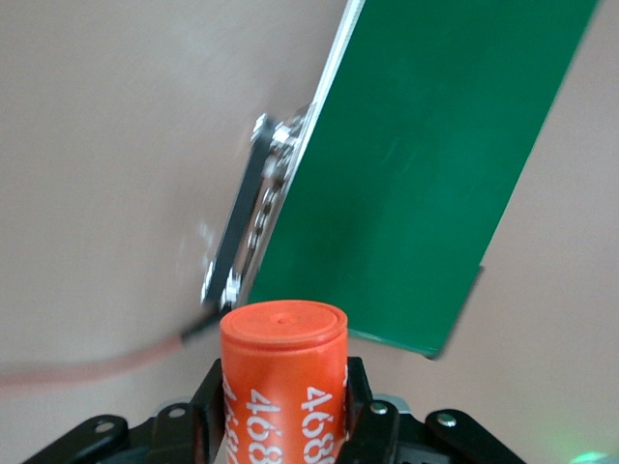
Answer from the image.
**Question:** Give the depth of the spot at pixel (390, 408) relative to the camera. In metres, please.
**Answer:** About 0.115 m.

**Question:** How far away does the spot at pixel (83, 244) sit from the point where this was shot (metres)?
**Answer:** It's roughly 0.267 m from the lens.

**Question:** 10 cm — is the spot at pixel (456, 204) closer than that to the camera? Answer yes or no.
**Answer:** No

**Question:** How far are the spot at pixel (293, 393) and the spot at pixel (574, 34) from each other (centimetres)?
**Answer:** Close to 27.9 cm.

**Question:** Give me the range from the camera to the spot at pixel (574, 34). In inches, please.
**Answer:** The camera is 9.5 in from the spot at pixel (574, 34).

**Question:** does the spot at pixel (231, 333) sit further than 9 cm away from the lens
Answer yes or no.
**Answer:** Yes

